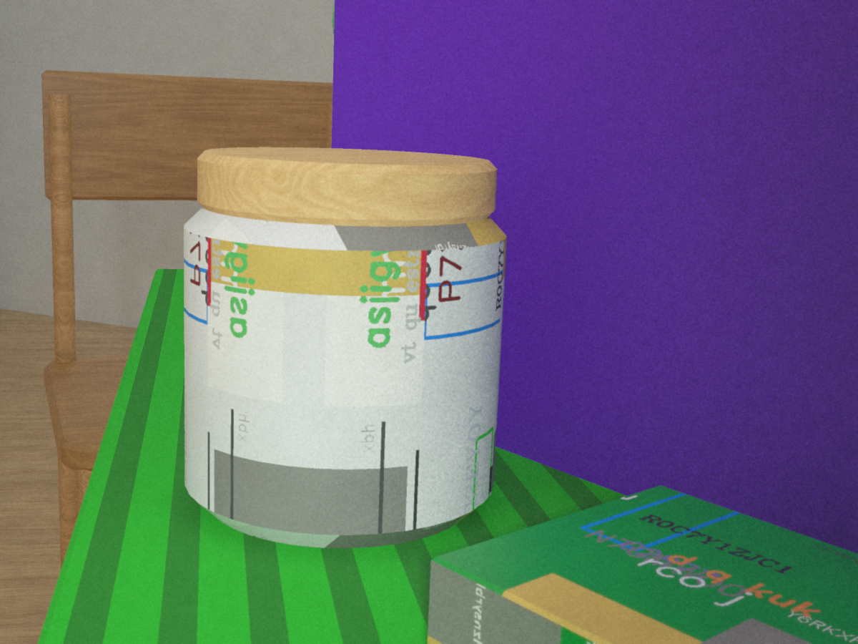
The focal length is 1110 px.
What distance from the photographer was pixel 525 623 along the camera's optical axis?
0.636ft

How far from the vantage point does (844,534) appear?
0.906 ft

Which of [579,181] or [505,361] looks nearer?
[579,181]

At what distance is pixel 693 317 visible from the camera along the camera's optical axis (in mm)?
305

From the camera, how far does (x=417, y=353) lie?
272mm

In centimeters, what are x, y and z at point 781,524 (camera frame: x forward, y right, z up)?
(29.0, 9.2, -5.3)

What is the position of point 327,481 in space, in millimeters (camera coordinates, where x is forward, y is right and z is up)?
(273, -25, -39)

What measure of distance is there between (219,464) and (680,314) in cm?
13.2

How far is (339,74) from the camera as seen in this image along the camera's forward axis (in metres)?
0.42

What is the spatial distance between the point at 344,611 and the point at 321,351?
2.40 inches

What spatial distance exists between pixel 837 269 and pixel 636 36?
8.8 centimetres

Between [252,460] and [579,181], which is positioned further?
[579,181]

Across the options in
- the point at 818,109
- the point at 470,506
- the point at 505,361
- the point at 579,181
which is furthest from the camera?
the point at 505,361

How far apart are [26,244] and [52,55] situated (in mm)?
693

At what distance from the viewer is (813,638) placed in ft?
0.60

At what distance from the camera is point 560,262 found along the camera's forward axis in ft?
1.12

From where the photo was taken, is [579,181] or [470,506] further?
[579,181]

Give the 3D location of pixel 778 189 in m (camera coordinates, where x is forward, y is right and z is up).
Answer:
(0.281, 0.089, 0.033)

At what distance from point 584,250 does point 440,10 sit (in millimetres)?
101

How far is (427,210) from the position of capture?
0.27m

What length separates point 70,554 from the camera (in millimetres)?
273

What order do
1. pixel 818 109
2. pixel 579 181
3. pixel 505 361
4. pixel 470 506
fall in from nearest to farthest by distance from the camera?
1. pixel 818 109
2. pixel 470 506
3. pixel 579 181
4. pixel 505 361

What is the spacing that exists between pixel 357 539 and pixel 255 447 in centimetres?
3.4
